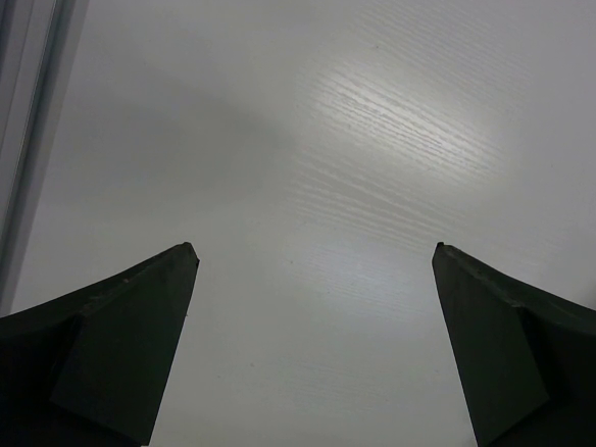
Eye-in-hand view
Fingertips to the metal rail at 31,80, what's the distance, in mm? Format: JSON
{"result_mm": 198}
